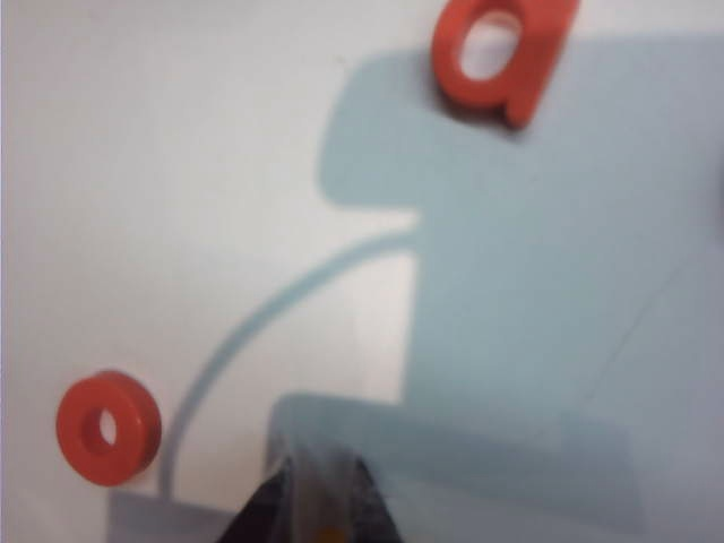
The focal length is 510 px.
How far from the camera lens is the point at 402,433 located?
0.328ft

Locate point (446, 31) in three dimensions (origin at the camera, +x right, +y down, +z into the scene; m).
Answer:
(0.013, -0.040, 0.087)

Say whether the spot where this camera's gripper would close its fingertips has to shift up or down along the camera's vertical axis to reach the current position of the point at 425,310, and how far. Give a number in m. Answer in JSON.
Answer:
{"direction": "up", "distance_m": 0.030}

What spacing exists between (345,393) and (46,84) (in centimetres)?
9.6

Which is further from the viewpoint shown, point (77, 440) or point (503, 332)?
point (77, 440)

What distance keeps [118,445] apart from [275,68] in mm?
87

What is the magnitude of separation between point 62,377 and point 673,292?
130 millimetres

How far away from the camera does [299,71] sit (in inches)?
3.90

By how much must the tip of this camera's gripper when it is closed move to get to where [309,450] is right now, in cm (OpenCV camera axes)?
(-0.3, 0.0, 1.0)

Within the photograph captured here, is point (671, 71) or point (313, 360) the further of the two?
point (313, 360)

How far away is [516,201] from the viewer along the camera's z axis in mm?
90

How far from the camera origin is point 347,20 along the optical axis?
0.095 metres

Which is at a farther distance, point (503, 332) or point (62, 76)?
point (62, 76)

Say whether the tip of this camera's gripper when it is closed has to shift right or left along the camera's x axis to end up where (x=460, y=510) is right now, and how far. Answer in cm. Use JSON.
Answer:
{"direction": "right", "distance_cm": 2.6}

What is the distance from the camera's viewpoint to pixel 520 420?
0.093m

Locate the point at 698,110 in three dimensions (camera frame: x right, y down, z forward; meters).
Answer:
(0.052, -0.025, 0.081)

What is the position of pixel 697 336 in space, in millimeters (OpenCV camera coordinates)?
(54, 11, 84)

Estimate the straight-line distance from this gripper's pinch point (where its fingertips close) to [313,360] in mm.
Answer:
21

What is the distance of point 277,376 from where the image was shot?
10.6 centimetres

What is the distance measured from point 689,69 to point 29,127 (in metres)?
0.134

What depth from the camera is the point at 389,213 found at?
9.7cm

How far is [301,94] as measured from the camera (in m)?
0.099

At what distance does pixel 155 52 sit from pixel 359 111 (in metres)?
0.047

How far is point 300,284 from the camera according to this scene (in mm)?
103

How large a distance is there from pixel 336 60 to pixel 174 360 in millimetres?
71
